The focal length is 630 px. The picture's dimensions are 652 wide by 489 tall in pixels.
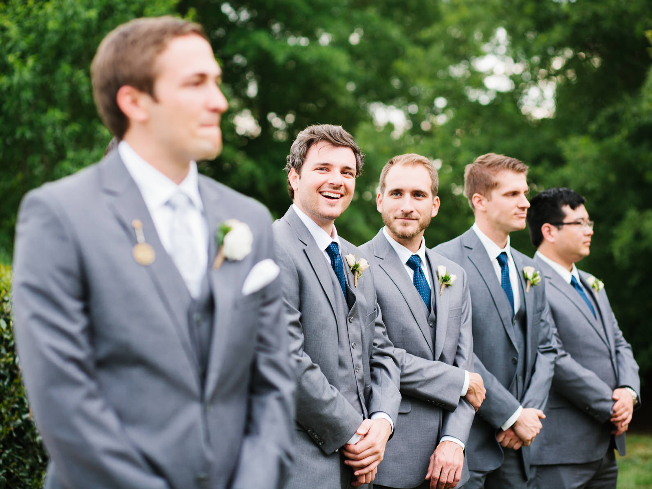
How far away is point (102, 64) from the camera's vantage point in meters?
1.91

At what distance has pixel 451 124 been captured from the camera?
1510 centimetres

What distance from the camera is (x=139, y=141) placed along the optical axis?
1958 millimetres

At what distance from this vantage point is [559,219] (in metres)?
5.27

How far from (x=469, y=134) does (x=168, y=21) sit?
13694mm

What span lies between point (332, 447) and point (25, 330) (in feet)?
5.82

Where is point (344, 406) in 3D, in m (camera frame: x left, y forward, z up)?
(-0.09, 3.07, -0.80)

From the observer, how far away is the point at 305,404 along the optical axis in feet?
9.72

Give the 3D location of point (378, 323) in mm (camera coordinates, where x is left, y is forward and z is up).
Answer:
(-307, 3641, -459)

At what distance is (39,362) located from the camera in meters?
1.68

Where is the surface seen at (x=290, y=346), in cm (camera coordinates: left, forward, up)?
(17, 293, -48)

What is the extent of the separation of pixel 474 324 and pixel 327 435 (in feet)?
5.66

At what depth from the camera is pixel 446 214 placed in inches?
632

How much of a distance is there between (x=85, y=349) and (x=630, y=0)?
38.9 feet

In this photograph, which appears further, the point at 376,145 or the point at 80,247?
the point at 376,145

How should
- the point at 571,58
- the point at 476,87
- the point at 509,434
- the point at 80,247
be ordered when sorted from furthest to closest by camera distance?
the point at 476,87
the point at 571,58
the point at 509,434
the point at 80,247

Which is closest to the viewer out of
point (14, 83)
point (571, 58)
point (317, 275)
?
point (317, 275)

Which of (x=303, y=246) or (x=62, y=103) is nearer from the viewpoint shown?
(x=303, y=246)

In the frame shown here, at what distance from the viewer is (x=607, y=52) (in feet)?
39.8

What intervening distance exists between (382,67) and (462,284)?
15897 mm

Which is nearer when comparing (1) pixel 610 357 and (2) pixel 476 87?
(1) pixel 610 357

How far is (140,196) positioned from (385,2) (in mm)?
19562

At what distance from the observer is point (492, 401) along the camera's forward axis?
4.12 m
